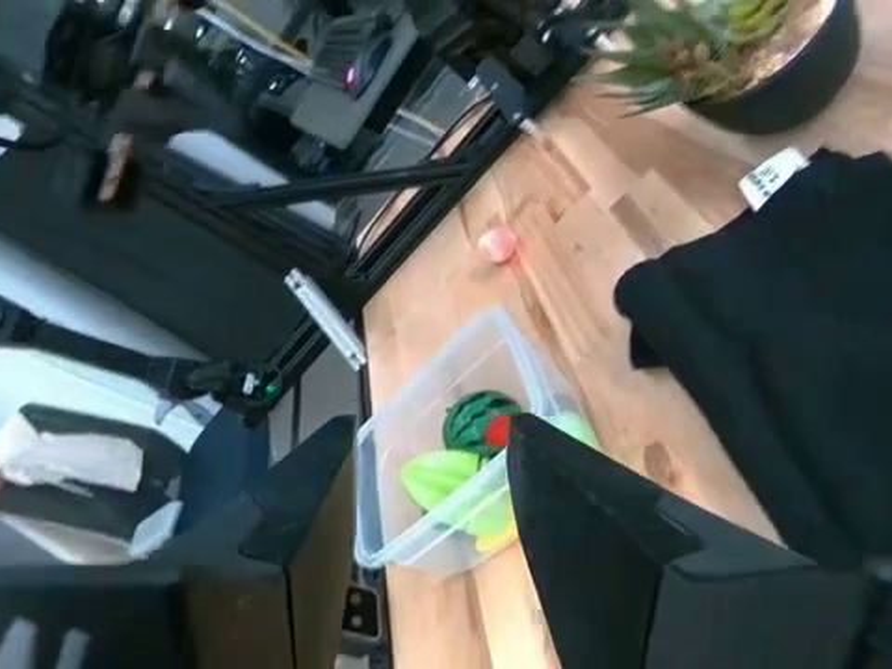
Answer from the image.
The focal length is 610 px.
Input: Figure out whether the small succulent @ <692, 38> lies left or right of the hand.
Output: Right.
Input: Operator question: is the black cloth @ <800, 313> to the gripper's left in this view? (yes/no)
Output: No.
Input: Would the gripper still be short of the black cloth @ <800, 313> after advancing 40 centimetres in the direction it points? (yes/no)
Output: No.
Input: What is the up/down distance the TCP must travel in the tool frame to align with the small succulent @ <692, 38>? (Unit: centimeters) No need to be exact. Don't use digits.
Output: Ten centimetres up.
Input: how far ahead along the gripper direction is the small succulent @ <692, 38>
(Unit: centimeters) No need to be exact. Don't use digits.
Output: Thirty centimetres.
